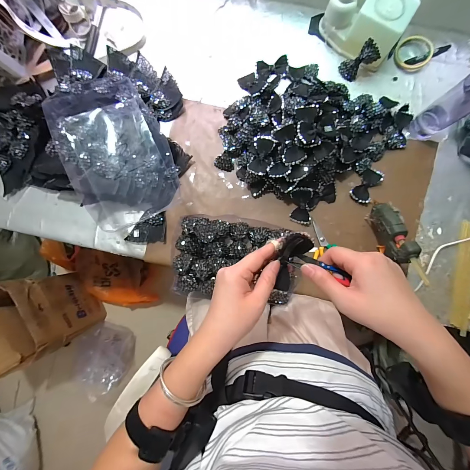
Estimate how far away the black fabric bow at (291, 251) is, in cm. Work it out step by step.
Endpoints: (306, 234), (274, 289)
True span ≈ 8.1 cm
Apparent span = √((306 − 274)² + (289 − 234)²) = 64 px
Focal length ≈ 240 px
Distance = focal length × true span ÷ apparent span = 240 × 8.1 ÷ 64 = 30.4 cm
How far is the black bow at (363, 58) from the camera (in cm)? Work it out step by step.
Endpoints: (342, 77), (377, 46)
True span ≈ 12.5 cm
Apparent span = √((377 − 342)² + (77 − 46)²) = 47 px
Distance = focal length × true span ÷ apparent span = 240 × 12.5 ÷ 47 = 63.8 cm
